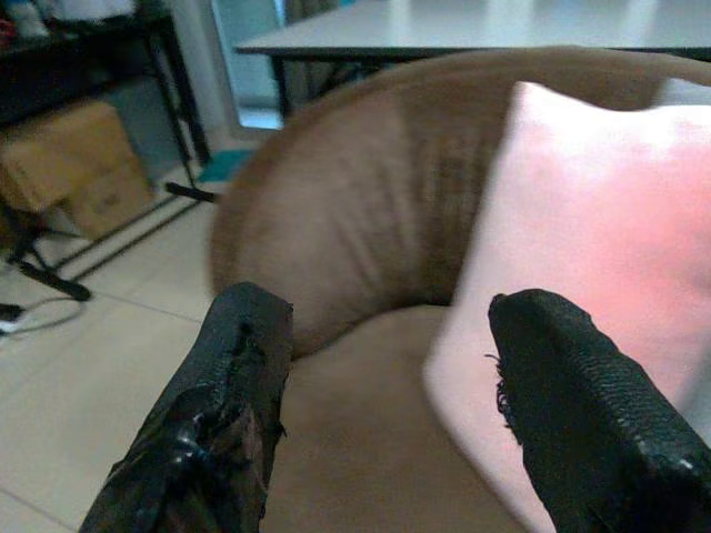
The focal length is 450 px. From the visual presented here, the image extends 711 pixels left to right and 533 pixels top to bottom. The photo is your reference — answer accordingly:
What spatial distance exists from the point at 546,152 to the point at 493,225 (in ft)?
0.282

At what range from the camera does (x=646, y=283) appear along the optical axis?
0.311m

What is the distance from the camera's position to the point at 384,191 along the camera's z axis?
2.097ft

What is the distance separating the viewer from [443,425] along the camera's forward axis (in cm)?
53.0

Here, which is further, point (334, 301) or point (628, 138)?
point (334, 301)

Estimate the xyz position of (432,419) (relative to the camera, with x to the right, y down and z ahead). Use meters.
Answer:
(0.091, 0.187, 0.540)

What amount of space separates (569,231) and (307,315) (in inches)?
14.75

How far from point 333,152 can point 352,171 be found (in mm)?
36

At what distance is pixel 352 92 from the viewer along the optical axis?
660 millimetres

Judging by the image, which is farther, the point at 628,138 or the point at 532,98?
the point at 532,98

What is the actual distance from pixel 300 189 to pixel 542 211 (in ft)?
1.037

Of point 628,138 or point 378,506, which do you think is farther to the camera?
point 378,506

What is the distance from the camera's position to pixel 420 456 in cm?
50.1

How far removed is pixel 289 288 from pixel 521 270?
311 millimetres

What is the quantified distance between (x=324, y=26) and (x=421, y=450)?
35.51 inches

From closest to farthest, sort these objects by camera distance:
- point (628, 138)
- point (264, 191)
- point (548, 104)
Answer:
point (628, 138) < point (548, 104) < point (264, 191)

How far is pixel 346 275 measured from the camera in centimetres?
65.2

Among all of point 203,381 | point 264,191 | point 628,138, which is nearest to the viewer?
point 203,381

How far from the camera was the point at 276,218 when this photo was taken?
1.906 ft

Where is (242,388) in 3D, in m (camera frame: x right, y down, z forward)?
(-0.017, 0.018, 0.066)

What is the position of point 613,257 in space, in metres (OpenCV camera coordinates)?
(0.187, -0.004, 0.326)

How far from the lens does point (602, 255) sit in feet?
1.092

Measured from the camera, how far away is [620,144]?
0.345 m
